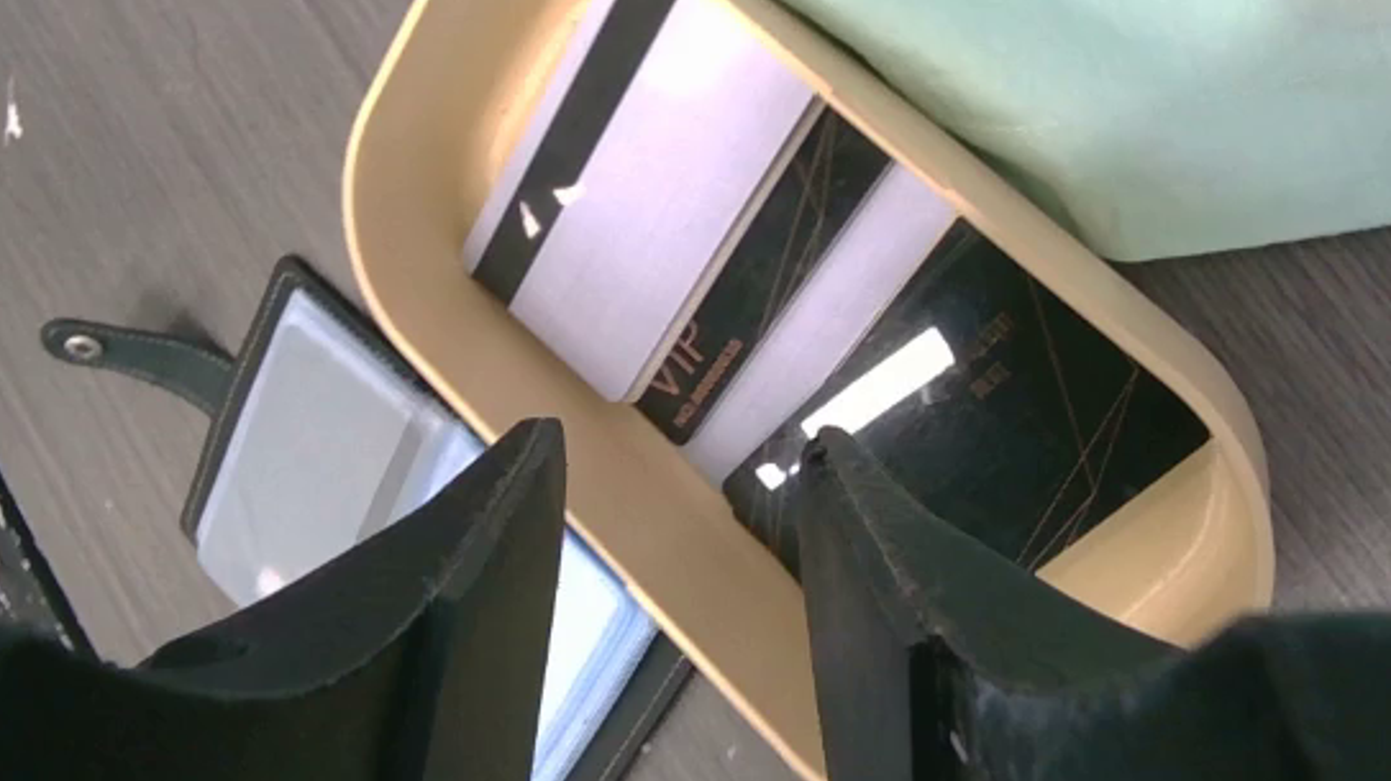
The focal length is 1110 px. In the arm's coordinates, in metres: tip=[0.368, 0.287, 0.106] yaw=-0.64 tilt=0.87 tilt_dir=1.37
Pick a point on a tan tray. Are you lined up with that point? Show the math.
Tan tray: pixel (1174, 567)
Going straight down, the gripper lands at: (858, 365)
Gap right in the picture ≈ 0.060 m
Gap up in the picture ≈ -0.032 m
Picture right, in the arm's axes = (cos(yaw), sin(yaw)) = (cos(-0.64), sin(-0.64)) = (0.802, -0.597)
Picture up, in the arm's axes = (-sin(yaw), cos(yaw)) = (0.597, 0.802)
Move = gap right × picture right + gap up × picture up = 0.060 × (0.802, -0.597) + (-0.032) × (0.597, 0.802) = (0.029, -0.061) m
Goal = tip + move = (0.368, 0.287) + (0.029, -0.061) = (0.397, 0.226) m
Length of the move = √(0.029² + (-0.061)²) = 0.068 m
Lined up (within 0.02 m)? 0.068 ≥ 0.02, so no
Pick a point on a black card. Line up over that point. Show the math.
Black card: pixel (1015, 421)
Going straight down, the gripper lands at: (858, 365)
Gap right in the picture ≈ 0.031 m
Gap up in the picture ≈ -0.008 m
Picture right, in the arm's axes = (cos(yaw), sin(yaw)) = (cos(-0.64), sin(-0.64)) = (0.802, -0.597)
Picture up, in the arm's axes = (-sin(yaw), cos(yaw)) = (0.597, 0.802)
Move = gap right × picture right + gap up × picture up = 0.031 × (0.802, -0.597) + (-0.008) × (0.597, 0.802) = (0.020, -0.025) m
Goal = tip + move = (0.368, 0.287) + (0.020, -0.025) = (0.388, 0.262) m
Length of the move = √(0.020² + (-0.025)²) = 0.032 m
Lined up before the move (within 0.02 m)? 0.032 ≥ 0.02, so no
